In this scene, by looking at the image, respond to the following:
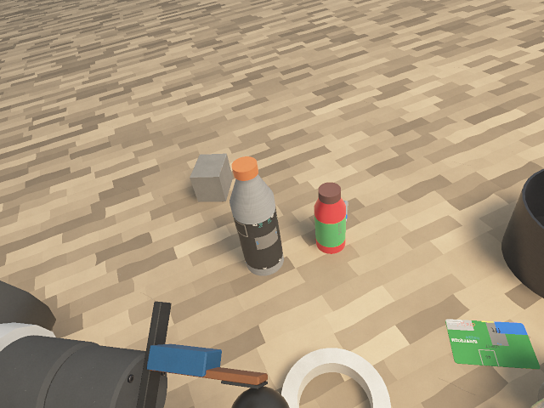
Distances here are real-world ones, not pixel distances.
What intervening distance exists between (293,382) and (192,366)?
0.632ft

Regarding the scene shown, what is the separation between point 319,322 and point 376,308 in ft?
0.246

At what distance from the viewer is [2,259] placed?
619mm

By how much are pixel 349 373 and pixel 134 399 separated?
248 mm

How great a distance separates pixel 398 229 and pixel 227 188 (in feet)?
0.985

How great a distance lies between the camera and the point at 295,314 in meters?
0.477

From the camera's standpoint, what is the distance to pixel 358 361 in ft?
1.312

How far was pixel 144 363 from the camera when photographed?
0.828 feet

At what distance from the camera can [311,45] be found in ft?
3.776

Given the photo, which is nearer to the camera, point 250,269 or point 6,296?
point 6,296

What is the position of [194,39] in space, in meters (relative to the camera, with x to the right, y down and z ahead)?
(-0.281, -0.595, 1.332)

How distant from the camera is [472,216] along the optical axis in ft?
1.844

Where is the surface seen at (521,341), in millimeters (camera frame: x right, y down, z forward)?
(283, 156, 417)

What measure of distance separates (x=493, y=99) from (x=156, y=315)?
830 mm

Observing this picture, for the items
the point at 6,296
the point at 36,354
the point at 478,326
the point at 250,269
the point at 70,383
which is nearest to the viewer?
the point at 70,383

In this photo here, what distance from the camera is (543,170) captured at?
0.480 m

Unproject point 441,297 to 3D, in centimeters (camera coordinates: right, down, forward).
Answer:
(21.6, 12.0, 46.9)

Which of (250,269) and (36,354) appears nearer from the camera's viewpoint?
(36,354)

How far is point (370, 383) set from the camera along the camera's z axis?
1.254ft

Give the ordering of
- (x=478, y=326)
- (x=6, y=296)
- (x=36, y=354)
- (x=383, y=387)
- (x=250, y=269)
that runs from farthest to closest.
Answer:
(x=250, y=269) → (x=478, y=326) → (x=383, y=387) → (x=6, y=296) → (x=36, y=354)

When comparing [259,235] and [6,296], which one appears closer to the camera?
[6,296]

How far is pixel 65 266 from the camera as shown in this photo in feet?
1.935

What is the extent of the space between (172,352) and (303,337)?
0.801 feet
